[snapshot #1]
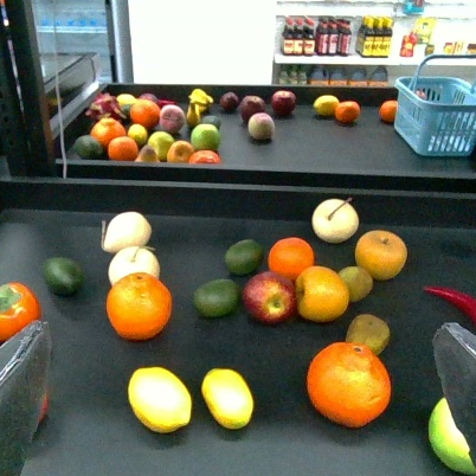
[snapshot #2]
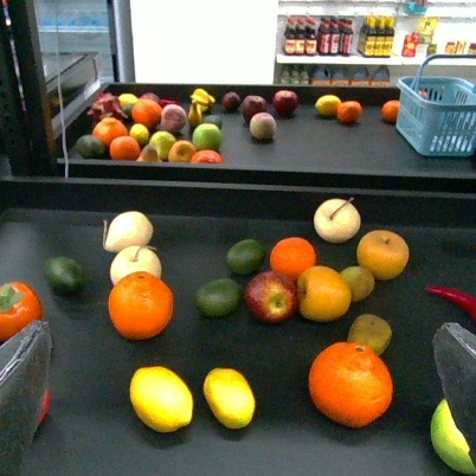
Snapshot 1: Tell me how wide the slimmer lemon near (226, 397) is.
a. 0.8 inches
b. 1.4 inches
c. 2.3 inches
c. 2.3 inches
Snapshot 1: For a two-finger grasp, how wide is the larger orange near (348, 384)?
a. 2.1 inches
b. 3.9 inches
b. 3.9 inches
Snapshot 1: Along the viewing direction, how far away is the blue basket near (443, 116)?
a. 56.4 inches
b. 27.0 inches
a. 56.4 inches
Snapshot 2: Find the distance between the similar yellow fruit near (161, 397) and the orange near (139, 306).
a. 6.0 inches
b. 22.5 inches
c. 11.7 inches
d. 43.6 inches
a. 6.0 inches
